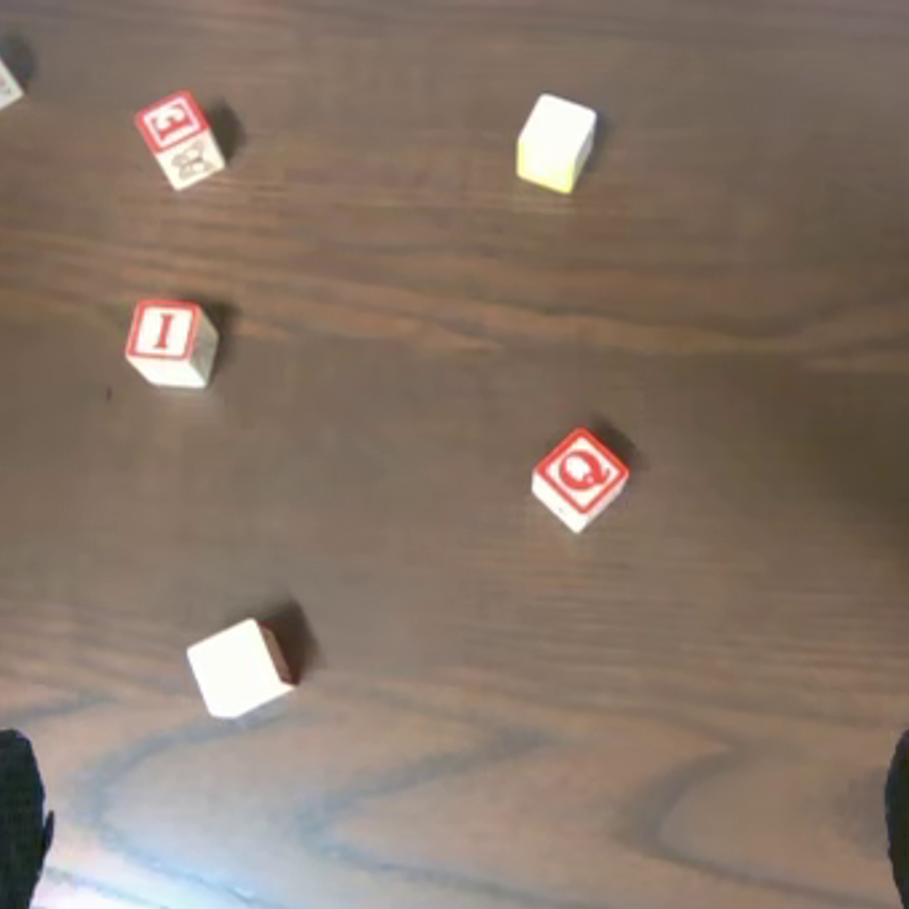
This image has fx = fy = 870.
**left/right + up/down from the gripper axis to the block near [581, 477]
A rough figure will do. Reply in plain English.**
To line the gripper up with the block near [581, 477] in its own frame, it should move 2 inches right and 3 inches down.

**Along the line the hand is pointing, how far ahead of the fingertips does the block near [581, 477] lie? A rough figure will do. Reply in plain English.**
For the fingertips to be even with the block near [581, 477], the arm must advance 11 inches.

